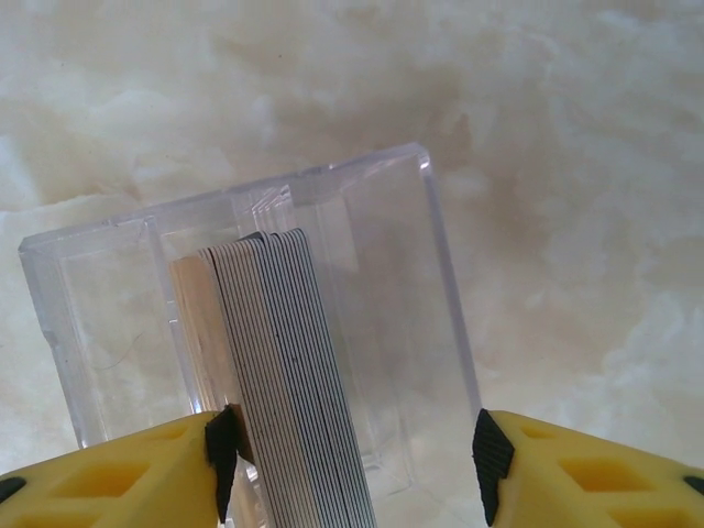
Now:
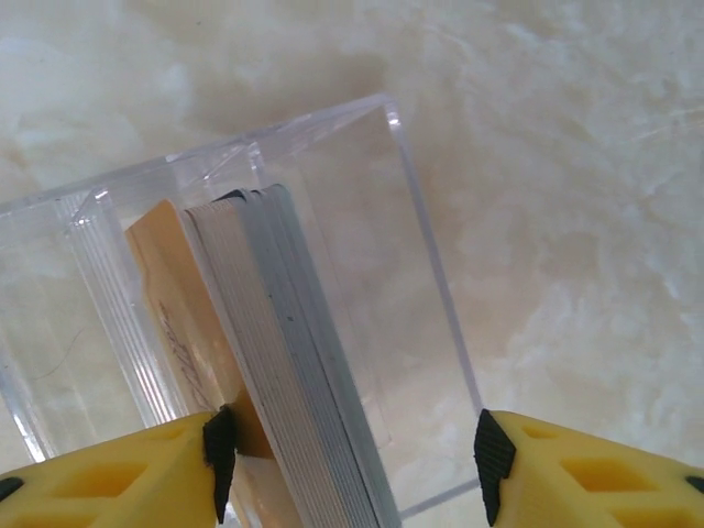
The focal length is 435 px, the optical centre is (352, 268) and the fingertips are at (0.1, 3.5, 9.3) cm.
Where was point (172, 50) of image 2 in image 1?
[257, 83]
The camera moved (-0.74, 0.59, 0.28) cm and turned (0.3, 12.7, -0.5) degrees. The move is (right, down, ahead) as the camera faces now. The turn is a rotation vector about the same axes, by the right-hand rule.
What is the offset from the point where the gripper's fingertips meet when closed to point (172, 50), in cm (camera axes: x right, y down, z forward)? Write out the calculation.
Same point in image 1: (257, 83)
Lens distortion: small, but there's too little parallax to triangulate reliably
Estimated depth ≈ 14.3 cm
Right of the camera ≈ -6.0 cm
Down from the camera ≈ -7.3 cm
From the fingertips = (right, down, depth) - fingertips = (-6.0, -7.3, 14.3) - (0.1, 3.5, 9.3) = (-6.1, -10.8, 5.0) cm
Between the fingers? no
